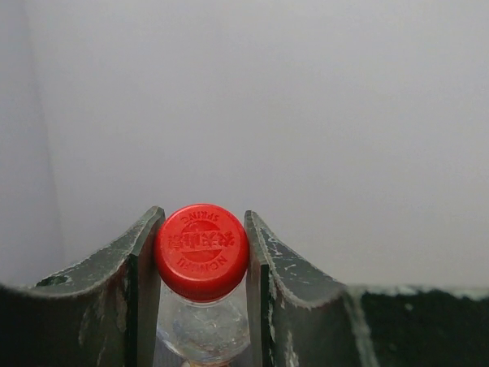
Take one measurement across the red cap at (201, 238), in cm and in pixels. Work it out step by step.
True size ≈ 3.0 cm
Edges: (201, 204), (201, 301)
Size in the image = 301 - 204 = 97 px
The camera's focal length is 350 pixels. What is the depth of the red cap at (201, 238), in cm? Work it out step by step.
Depth = focal length · true size / size in the image = 350 · 3.0 / 97 = 10.8 cm
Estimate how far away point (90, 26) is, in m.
0.440
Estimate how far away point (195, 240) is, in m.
0.109
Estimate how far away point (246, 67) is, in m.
0.433
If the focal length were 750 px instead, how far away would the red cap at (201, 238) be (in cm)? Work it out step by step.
Depth = focal length · true size / size in the image = 750 · 3.0 / 97 = 23.2 cm
